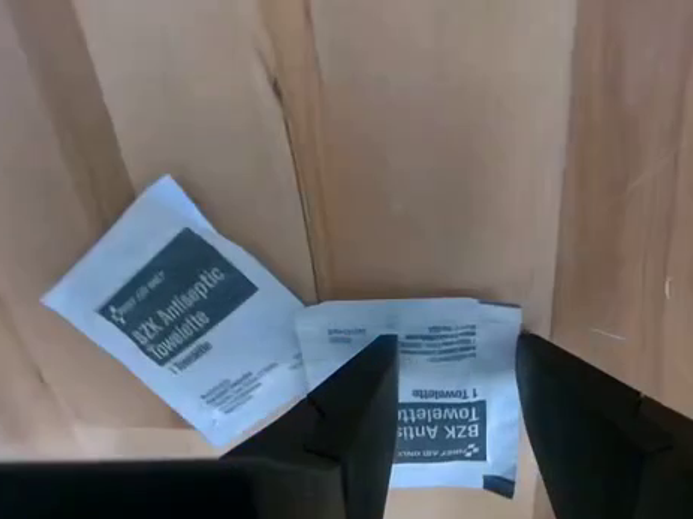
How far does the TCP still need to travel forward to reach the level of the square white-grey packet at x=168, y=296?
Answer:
roughly 0.8 centimeters
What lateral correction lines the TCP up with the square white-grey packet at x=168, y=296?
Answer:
7.0 centimeters left
